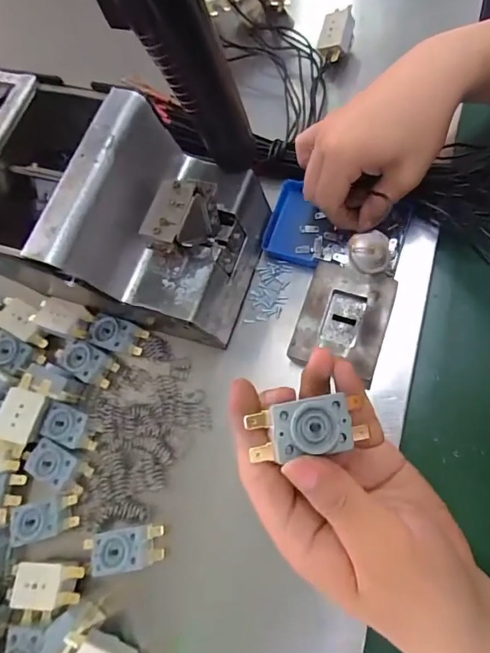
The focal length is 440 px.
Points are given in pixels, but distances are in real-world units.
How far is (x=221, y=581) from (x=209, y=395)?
130 millimetres

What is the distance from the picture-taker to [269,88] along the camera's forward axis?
1.515 ft

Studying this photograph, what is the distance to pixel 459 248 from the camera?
0.337 metres

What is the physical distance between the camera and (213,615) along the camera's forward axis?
12.97 inches

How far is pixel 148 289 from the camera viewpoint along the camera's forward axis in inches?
12.15

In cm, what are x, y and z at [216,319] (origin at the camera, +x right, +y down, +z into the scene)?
(-1.8, -0.7, 33.1)

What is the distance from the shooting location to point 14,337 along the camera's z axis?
0.404m

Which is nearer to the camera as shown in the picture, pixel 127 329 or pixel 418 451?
pixel 418 451

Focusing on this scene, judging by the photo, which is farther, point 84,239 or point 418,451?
point 418,451

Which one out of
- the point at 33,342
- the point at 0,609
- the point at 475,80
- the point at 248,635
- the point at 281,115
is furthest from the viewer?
the point at 281,115

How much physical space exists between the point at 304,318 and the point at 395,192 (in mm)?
114

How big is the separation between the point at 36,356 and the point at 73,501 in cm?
12.5

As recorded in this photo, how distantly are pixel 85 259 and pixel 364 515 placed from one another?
21.0 centimetres

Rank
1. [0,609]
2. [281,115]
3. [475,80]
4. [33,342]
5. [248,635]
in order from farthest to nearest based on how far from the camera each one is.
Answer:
1. [281,115]
2. [33,342]
3. [0,609]
4. [248,635]
5. [475,80]

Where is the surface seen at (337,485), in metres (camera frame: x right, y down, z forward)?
(0.042, 0.069, 0.195)

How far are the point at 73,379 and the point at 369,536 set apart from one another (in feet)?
0.899

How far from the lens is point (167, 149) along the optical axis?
1.029 feet

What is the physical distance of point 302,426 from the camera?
0.662 ft

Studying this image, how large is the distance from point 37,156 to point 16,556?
0.982 ft

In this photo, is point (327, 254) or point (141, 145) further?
point (327, 254)

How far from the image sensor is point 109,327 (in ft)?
1.256

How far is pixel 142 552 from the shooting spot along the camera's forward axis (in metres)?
0.332

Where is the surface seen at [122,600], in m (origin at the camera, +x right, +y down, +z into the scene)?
(-0.083, 0.193, 0.348)
